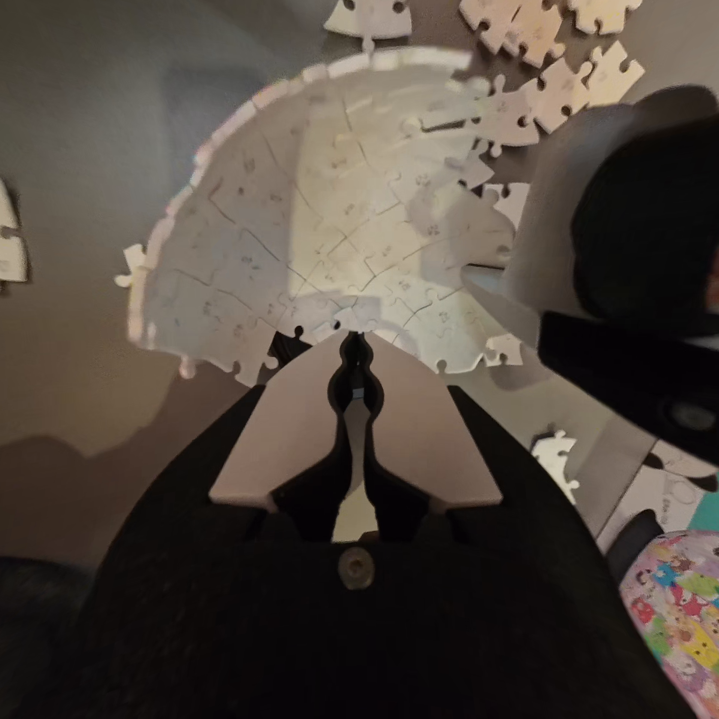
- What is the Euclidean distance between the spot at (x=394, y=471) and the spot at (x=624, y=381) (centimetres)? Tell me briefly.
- ~5.4 centimeters
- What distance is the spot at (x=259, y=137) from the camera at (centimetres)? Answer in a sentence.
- I'd estimate 7.3 centimeters.
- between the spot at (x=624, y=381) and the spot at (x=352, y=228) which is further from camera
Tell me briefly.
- Looks like the spot at (x=352, y=228).
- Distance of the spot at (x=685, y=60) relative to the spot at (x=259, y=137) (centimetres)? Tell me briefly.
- Around 24.9 centimeters, point to point.
